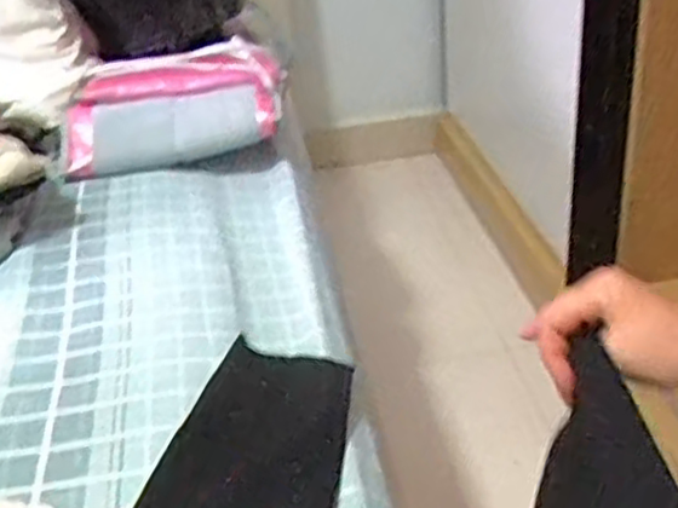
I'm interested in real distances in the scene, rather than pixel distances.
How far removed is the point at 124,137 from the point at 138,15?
208 millimetres

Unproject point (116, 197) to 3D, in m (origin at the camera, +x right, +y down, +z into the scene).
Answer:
(-0.241, -0.061, 0.902)

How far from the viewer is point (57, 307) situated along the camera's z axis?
0.735 meters

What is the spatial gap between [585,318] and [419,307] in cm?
93.6

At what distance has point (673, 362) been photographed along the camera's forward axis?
1.606 feet

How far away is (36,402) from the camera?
2.040 ft

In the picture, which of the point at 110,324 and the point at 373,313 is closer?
the point at 110,324

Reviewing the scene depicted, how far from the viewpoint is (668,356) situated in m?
0.490

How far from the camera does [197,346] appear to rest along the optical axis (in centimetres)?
66.8

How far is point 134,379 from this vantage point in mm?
641

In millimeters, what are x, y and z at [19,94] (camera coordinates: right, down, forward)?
(-406, -203, 1057)

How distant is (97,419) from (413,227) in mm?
1030

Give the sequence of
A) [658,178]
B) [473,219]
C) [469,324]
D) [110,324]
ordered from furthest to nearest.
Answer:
1. [473,219]
2. [469,324]
3. [658,178]
4. [110,324]

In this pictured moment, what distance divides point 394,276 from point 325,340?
2.665ft

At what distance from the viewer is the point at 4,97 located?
1.059 m

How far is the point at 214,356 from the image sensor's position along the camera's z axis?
2.129ft

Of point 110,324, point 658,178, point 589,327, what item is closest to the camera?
point 589,327

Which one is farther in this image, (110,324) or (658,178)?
(658,178)

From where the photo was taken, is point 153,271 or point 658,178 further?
point 658,178

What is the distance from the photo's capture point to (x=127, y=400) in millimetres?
624

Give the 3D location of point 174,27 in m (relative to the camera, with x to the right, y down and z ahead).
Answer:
(-0.214, -0.296, 1.087)

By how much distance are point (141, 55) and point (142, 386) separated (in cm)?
59.8

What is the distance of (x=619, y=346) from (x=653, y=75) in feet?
0.862
